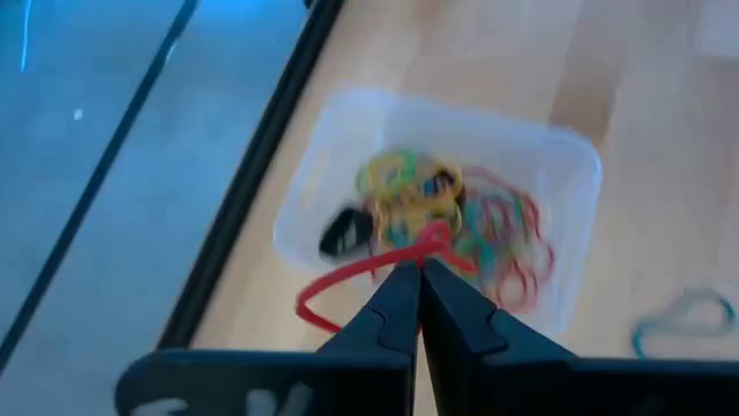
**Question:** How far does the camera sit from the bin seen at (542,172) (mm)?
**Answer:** 317 mm, roughly.

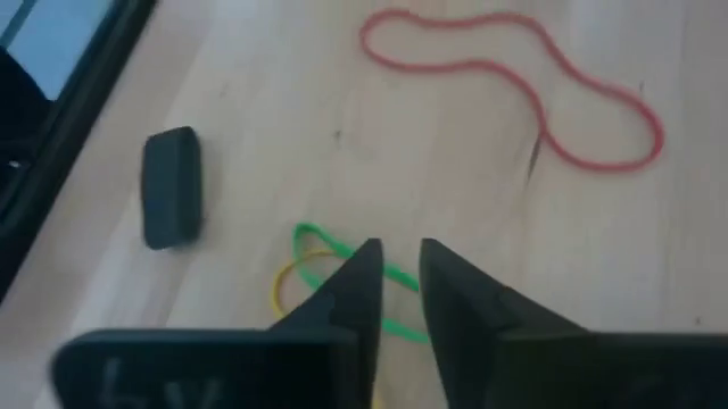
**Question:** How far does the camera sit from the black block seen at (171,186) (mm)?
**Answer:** 162 mm, roughly.

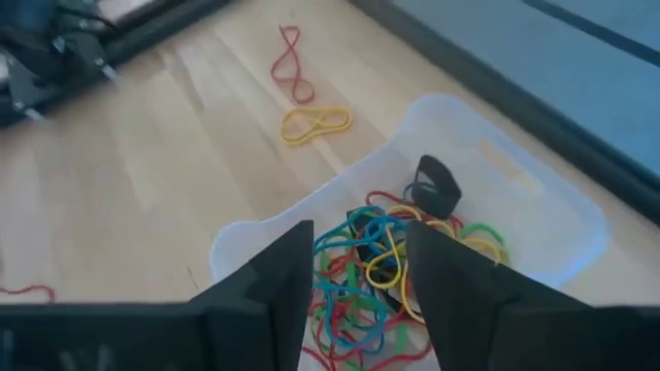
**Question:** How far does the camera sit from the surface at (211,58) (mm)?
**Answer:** 431 mm, roughly.

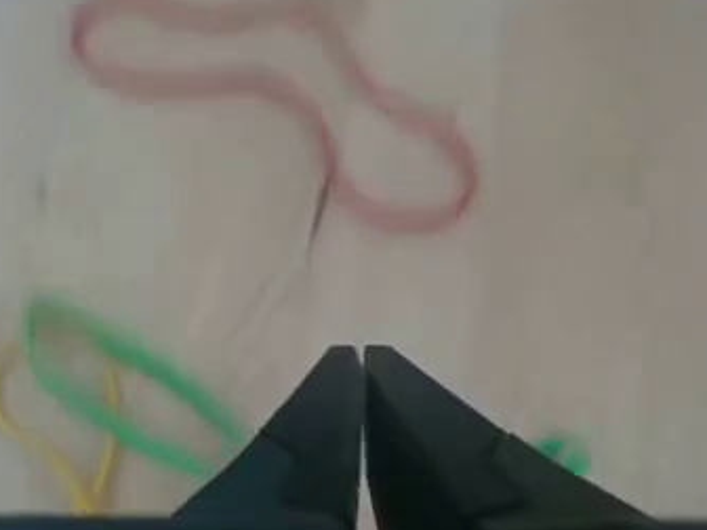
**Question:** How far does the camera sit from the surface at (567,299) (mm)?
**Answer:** 210 mm, roughly.

